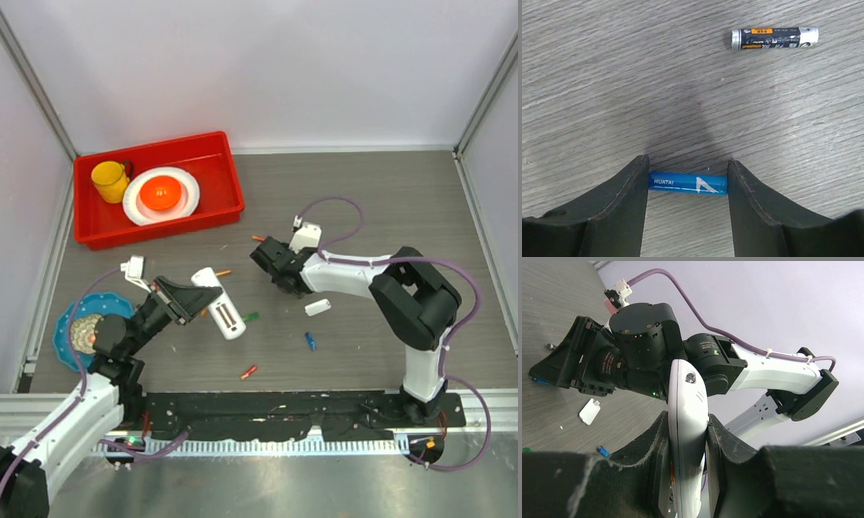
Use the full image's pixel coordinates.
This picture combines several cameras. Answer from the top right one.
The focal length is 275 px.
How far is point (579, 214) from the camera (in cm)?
7.4
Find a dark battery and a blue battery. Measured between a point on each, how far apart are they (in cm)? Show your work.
Dark battery: at (774, 37), depth ≈ 13.1 cm
Blue battery: at (688, 183), depth ≈ 14.6 cm
Offset across the image ≈ 8.4 cm
Depth offset = 14.6 - 13.1 = 1.5 cm
Distance = √(offset across the image² + depth offset²) = √(8.4² + 1.5²) = 8.5 cm
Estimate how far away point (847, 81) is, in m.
0.14
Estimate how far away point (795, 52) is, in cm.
14.1
